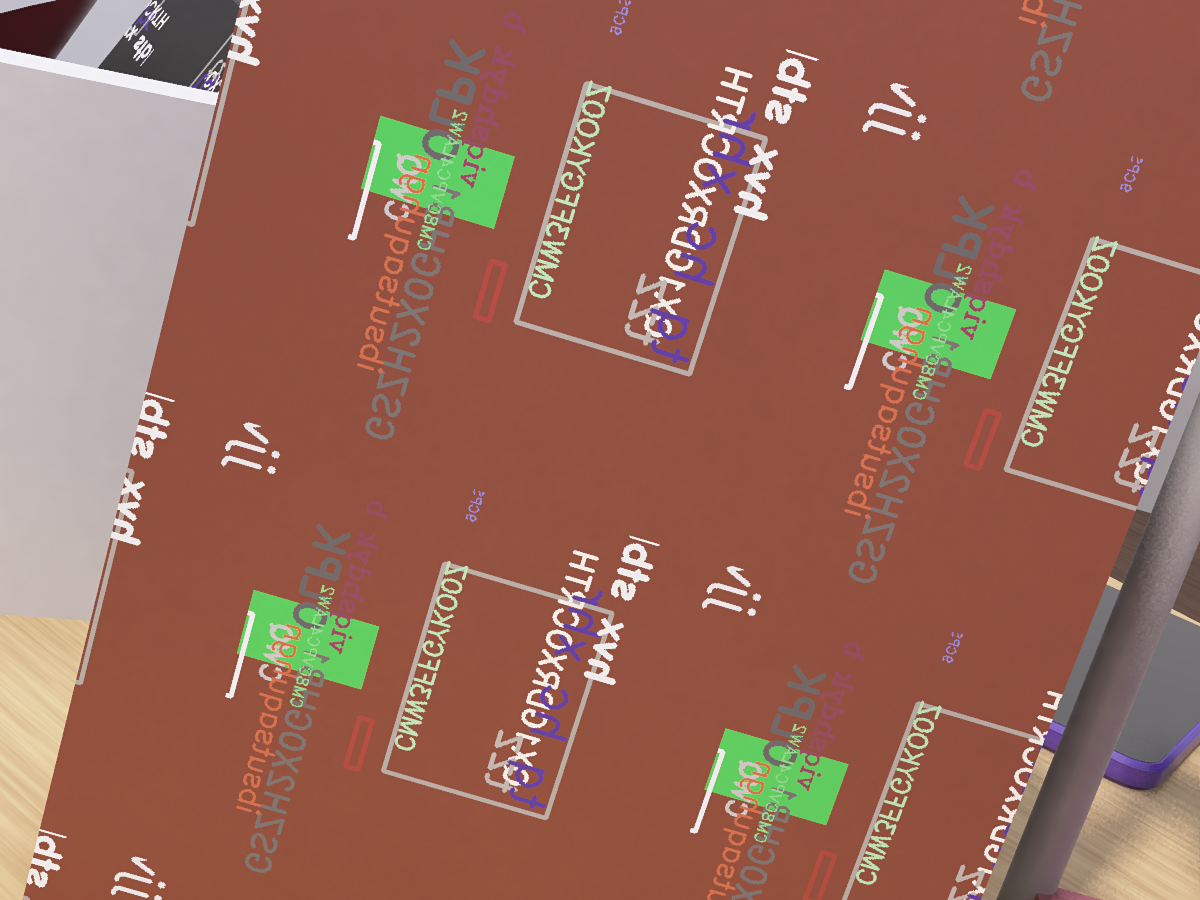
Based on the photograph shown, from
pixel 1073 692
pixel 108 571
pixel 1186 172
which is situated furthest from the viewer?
pixel 1073 692

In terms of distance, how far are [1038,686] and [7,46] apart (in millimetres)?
307

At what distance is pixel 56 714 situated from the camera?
0.427 metres

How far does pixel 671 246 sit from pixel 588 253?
0.013m

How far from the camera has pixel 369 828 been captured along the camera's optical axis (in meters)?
0.349

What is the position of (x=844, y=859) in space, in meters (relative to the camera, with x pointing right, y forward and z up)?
(0.040, 0.347, -0.067)

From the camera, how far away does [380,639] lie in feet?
1.113

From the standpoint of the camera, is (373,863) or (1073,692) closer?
(373,863)

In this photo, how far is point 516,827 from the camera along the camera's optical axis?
1.142ft

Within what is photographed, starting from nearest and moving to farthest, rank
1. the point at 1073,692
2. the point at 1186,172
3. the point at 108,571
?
the point at 1186,172
the point at 108,571
the point at 1073,692

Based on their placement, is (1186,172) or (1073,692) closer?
(1186,172)

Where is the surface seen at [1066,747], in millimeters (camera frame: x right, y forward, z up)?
(97, 438, -62)

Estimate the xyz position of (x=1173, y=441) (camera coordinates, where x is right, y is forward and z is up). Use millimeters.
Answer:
(952, 3495, 14)

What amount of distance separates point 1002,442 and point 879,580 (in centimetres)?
2.9

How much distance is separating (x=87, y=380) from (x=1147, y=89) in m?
0.238

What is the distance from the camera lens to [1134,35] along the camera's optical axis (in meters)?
0.307

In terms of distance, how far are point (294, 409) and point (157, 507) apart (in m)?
0.028

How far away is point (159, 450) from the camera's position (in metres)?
0.331

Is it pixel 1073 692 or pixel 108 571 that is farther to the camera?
pixel 1073 692

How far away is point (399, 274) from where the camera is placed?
322mm

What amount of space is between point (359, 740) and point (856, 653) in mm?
82

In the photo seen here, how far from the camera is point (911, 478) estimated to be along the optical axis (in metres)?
0.328

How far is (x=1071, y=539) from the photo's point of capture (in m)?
0.329
